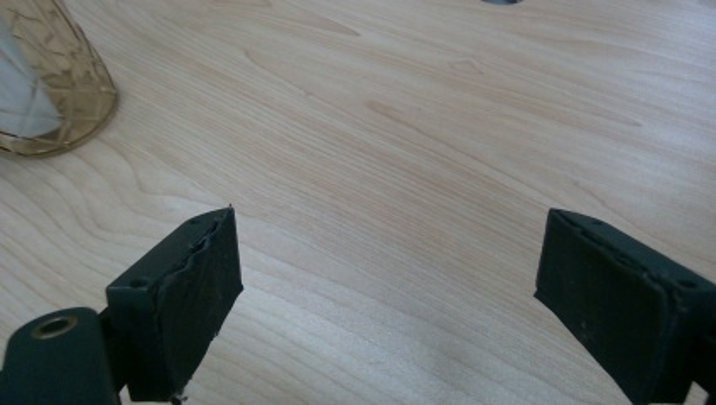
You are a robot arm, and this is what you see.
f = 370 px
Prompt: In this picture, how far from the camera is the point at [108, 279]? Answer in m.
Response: 0.158 m

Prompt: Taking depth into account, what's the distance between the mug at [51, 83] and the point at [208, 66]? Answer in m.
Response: 0.082 m

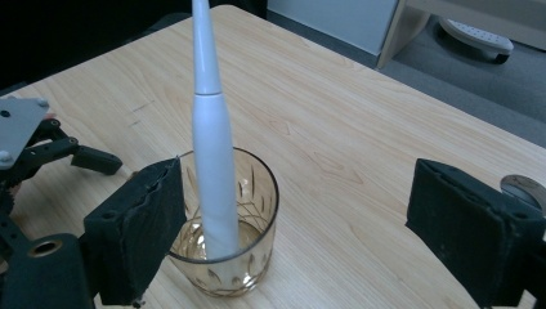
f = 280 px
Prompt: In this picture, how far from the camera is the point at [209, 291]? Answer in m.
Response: 0.198 m

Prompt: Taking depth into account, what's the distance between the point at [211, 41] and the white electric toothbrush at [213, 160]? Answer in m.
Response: 0.065 m

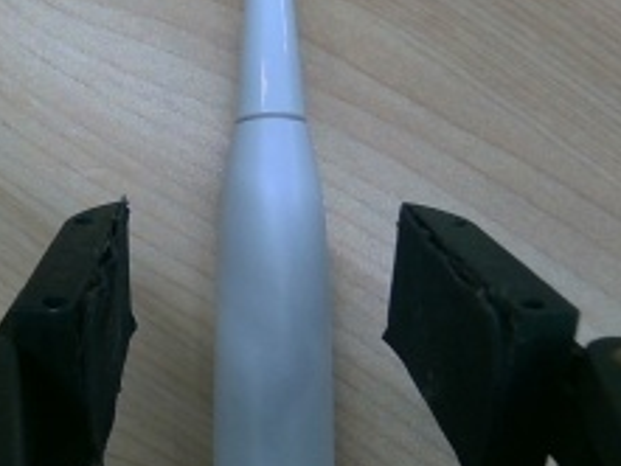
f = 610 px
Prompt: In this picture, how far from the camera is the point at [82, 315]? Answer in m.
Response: 0.071 m

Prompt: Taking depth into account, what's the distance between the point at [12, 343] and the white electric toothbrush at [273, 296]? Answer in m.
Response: 0.053 m

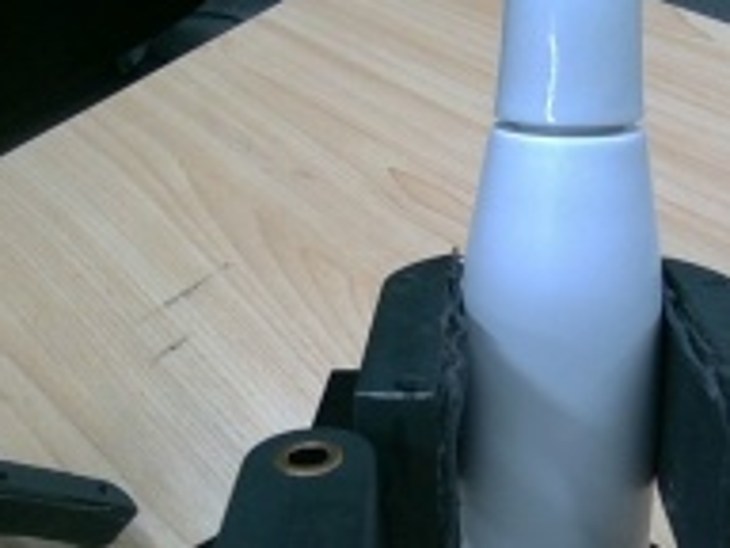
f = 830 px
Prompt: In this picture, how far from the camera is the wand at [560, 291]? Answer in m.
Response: 0.082 m

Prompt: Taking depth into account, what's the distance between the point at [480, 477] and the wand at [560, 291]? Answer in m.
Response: 0.024 m

